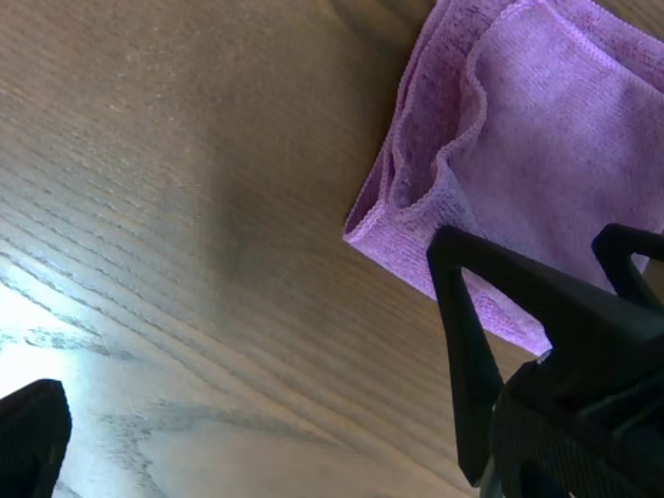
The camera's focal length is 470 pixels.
How far must the fingertips go to be at the cloth at x=547, y=133?
Answer: 7.8 in
